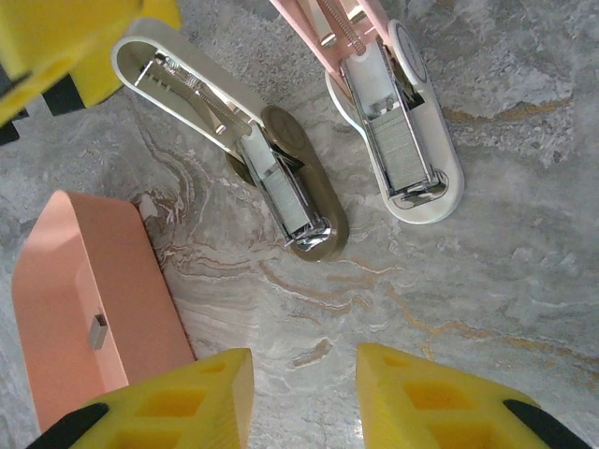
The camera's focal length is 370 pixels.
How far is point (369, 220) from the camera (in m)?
0.14
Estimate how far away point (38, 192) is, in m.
0.36
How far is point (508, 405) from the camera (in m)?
0.06
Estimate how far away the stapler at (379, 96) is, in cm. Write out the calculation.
Actual size ≈ 3.1 cm
Opposite edges: (343, 117), (426, 70)
Size in pixels = sqrt((426 - 343)^2 + (117 - 70)^2) = 95 px
Depth = focal length * actual size / size in pixels = 370 * 3.1 / 95 = 12.1 cm
